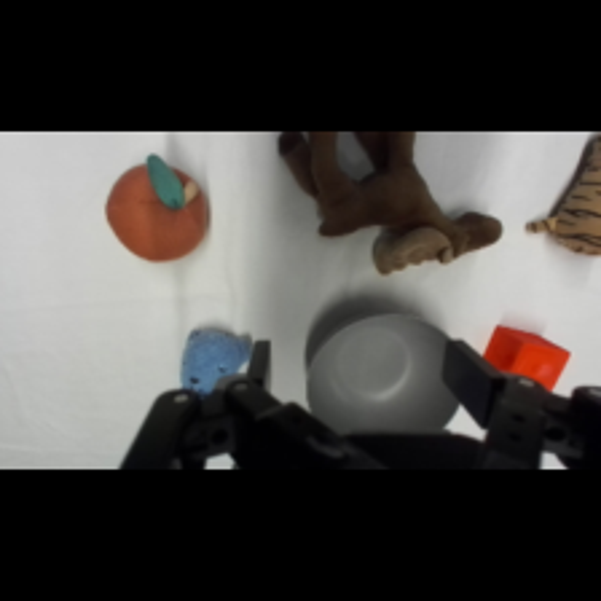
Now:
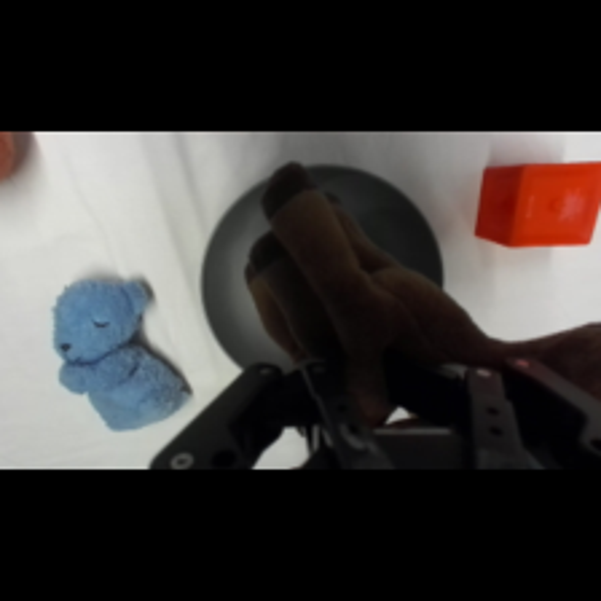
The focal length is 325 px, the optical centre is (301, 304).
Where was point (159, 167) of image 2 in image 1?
[291, 270]
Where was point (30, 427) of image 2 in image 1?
[111, 424]
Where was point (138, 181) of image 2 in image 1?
[272, 274]
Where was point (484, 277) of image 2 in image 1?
hidden
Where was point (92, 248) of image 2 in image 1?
[221, 308]
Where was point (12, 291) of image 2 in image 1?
[146, 322]
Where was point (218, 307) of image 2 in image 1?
[313, 378]
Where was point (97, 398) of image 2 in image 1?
hidden
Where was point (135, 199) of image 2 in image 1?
[266, 285]
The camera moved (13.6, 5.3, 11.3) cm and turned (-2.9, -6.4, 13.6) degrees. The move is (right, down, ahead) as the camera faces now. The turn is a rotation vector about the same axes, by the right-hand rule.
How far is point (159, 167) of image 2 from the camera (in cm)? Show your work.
Match in image 1: (291, 270)
Lens distortion: small
Without the rotation = (291, 270) rotated by (2.9, 6.4, -13.6) degrees = (317, 252)
Shift in x = 317 − 159 = 158 px
Pixels from centre = 317 − 301 = 16 px
Depth = (focal length × move right − pixels from centre × move ahead) ÷ shift = (325 × 13.6 − 16 × 11.3) ÷ 158 = (4420 − 180.8) ÷ 158 = 4239.2 ÷ 158 = 26.8 cm
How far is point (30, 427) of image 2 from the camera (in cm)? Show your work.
Match in image 1: (111, 424)
Lens distortion: small
Without the rotation = (111, 424) rotated by (2.9, 6.4, -13.6) degrees = (188, 434)
Shift in x = 188 − 30 = 158 px
Pixels from centre = 188 − 301 = -113 px
Depth = (focal length × move right − pixels from centre × move ahead) ÷ shift = (325 × 13.6 − (-113) × 11.3) ÷ 158 = (4420 − (-1276.9)) ÷ 158 = 5696.9 ÷ 158 = 36.1 cm
